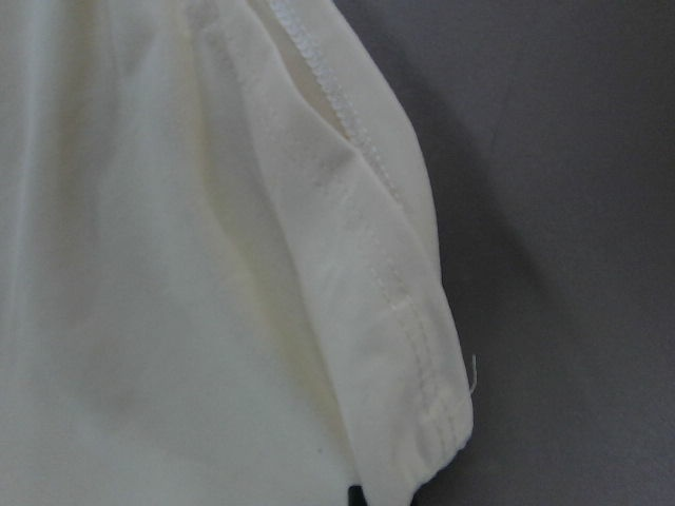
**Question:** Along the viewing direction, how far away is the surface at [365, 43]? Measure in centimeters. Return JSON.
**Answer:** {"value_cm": 17.2}

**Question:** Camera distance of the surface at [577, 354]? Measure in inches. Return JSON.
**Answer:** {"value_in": 6.9}

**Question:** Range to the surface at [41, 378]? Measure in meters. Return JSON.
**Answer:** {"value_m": 0.180}

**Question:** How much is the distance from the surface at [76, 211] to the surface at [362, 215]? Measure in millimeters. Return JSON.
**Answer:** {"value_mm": 108}

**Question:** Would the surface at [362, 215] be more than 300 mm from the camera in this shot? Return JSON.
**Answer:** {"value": false}

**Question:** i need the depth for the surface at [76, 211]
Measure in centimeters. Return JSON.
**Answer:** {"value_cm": 18.2}

